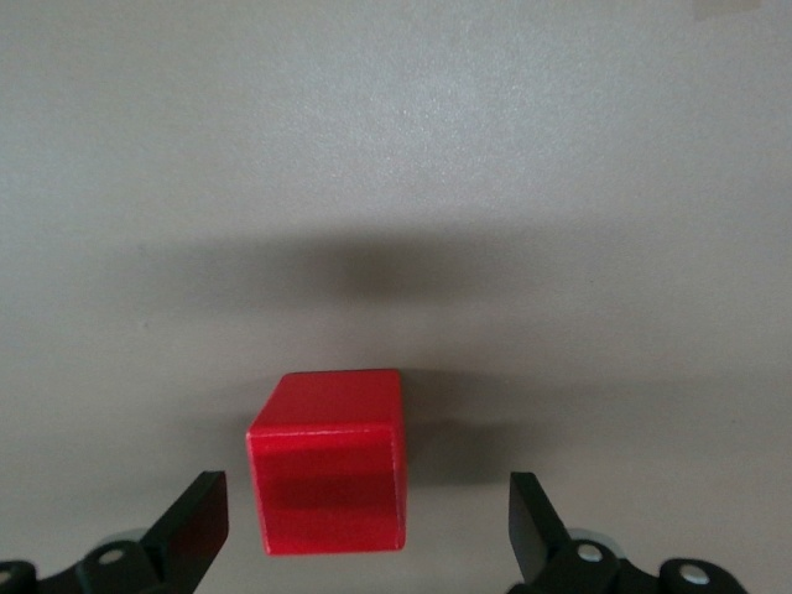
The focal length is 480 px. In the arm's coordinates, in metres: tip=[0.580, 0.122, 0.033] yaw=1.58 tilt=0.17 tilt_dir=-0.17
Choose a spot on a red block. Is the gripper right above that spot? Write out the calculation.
Red block: at (328, 460)
Going straight down, the gripper lands at: (369, 483)
Offset right in the picture ≈ -0.012 m
Offset up in the picture ≈ 0.017 m
Picture right, in the arm's axes = (cos(yaw), sin(yaw)) = (cos(1.58), sin(1.58)) = (-0.009, 1.000)
Picture up, in the arm's axes = (-sin(yaw), cos(yaw)) = (-1.000, -0.009)
Move = offset right × picture right + offset up × picture up = -0.012 × (-0.009, 1.000) + 0.017 × (-1.000, -0.009) = (-0.017, -0.012) m
New position = tip + move = (0.580, 0.122) + (-0.017, -0.012) = (0.563, 0.110) m
Distance to move = √((-0.017)² + (-0.012)²) = 0.021 m
Lined up (within 0.02 m)? 0.021 ≥ 0.02, so no
